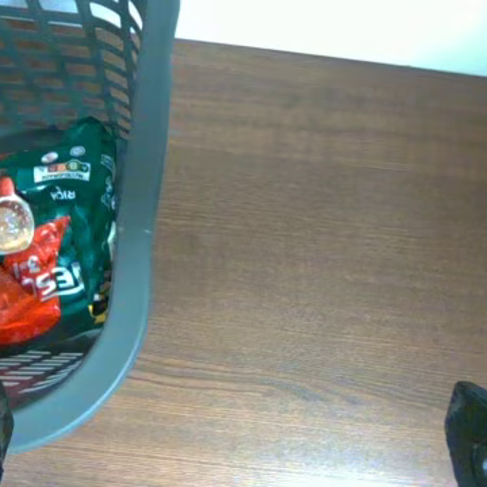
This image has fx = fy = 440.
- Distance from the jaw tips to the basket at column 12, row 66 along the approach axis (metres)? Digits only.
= 0.336
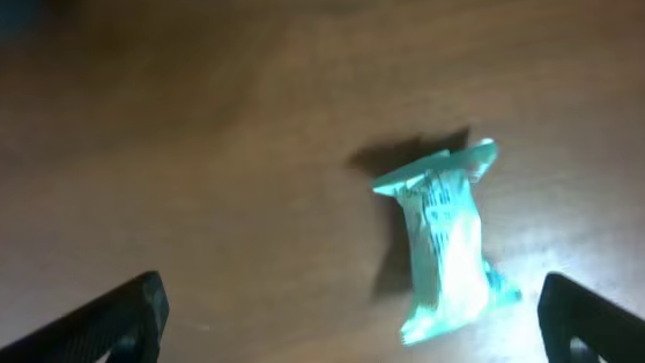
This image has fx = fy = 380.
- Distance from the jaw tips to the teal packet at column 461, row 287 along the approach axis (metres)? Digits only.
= 0.096
